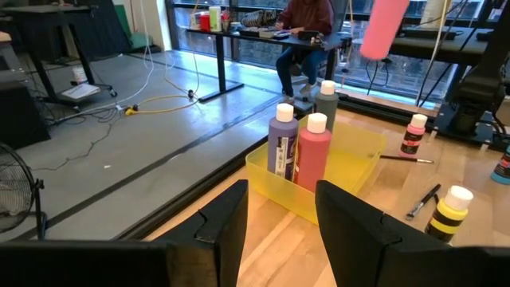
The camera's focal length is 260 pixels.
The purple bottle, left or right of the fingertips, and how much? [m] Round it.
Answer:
0.03 right
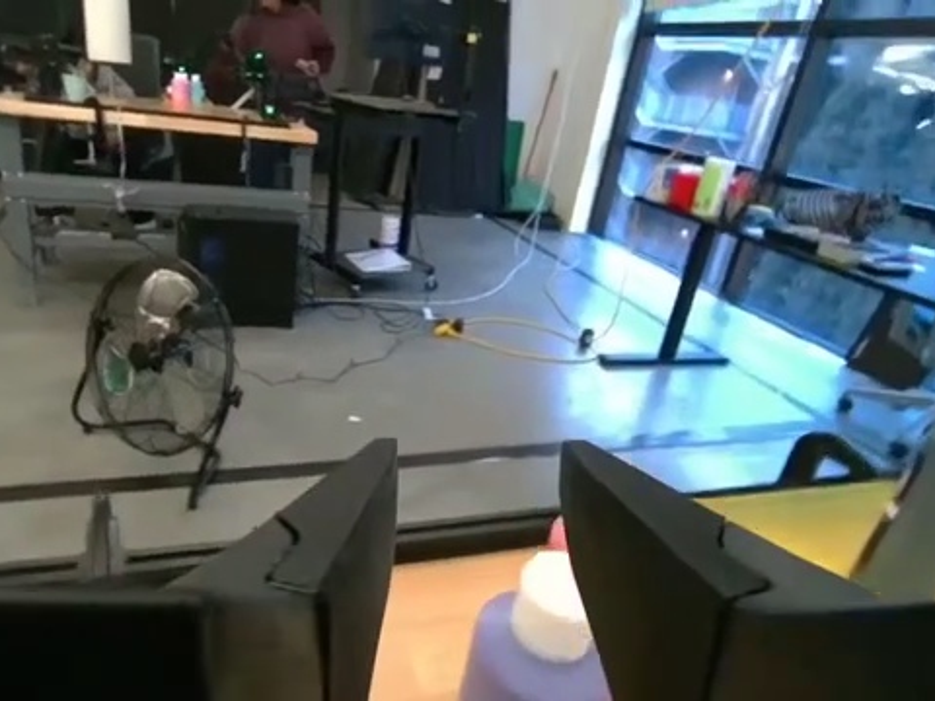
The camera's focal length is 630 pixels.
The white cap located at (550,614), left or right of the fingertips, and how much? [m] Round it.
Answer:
0.03 right
